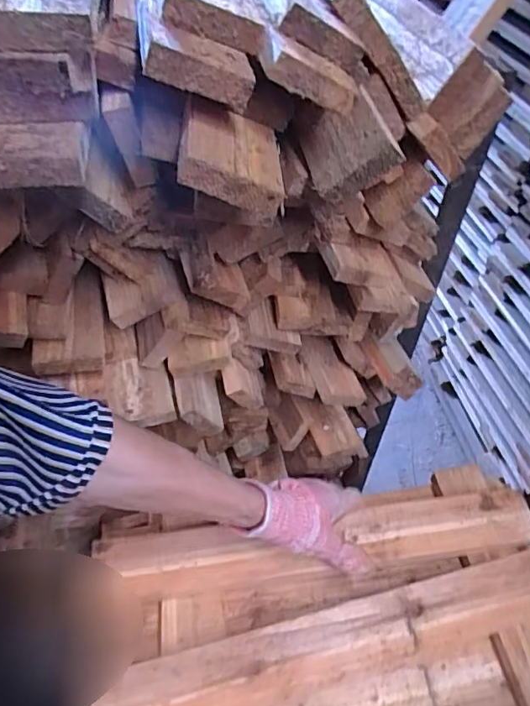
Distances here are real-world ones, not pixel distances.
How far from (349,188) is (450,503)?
411mm

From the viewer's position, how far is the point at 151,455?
421 mm

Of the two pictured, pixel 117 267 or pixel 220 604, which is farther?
pixel 220 604

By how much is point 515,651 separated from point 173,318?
485 millimetres

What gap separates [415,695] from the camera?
1.708ft

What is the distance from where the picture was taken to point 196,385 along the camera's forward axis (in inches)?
22.37

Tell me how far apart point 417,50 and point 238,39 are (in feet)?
0.71

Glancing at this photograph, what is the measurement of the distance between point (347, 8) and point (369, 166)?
0.390 ft

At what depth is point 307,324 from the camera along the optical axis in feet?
1.91

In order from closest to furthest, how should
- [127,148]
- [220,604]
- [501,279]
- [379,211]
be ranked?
[127,148] < [379,211] < [220,604] < [501,279]

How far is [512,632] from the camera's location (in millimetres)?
535

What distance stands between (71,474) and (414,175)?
1.205ft

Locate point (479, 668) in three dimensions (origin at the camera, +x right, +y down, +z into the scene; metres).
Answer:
(0.224, 0.326, 0.536)

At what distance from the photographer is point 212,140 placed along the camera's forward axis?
0.33 m

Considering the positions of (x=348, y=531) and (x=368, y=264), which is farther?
(x=348, y=531)

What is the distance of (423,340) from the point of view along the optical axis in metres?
1.67

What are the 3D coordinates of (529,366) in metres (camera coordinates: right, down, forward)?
(0.677, 0.033, 1.286)

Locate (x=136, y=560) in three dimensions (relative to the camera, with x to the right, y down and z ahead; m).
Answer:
(-0.127, 0.211, 0.559)

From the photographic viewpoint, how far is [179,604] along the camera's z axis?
558 mm

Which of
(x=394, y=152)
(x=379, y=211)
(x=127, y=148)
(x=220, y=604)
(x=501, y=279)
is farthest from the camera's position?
(x=501, y=279)

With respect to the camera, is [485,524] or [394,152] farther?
[485,524]

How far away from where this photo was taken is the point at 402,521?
0.59 metres

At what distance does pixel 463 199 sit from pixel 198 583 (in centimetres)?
50.9
